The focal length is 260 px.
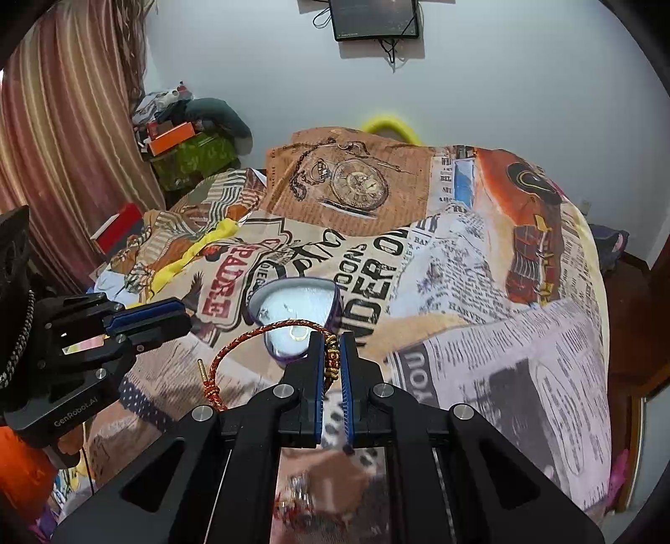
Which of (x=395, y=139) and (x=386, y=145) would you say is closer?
(x=386, y=145)

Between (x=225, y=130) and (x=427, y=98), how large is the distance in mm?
1223

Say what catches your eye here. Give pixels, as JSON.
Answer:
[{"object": "red-and-gold braided cord bracelet", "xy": [268, 330]}]

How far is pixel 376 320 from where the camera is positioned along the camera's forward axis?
10.66 inches

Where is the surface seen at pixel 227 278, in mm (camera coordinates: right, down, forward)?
(-140, 2, 344)

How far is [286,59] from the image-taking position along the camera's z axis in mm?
1026

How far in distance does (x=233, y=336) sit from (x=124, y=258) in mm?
764

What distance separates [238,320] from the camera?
0.31m

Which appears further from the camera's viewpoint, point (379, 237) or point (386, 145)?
point (386, 145)

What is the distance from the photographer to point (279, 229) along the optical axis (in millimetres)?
518

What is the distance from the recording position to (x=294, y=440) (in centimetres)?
6.7

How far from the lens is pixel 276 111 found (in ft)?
4.29

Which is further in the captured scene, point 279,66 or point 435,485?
point 279,66

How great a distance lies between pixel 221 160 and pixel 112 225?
0.87 m

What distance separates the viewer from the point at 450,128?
1022mm

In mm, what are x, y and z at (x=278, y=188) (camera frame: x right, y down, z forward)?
(-105, -192, 530)

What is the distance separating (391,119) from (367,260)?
3.693 ft

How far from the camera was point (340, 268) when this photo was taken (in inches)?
12.87
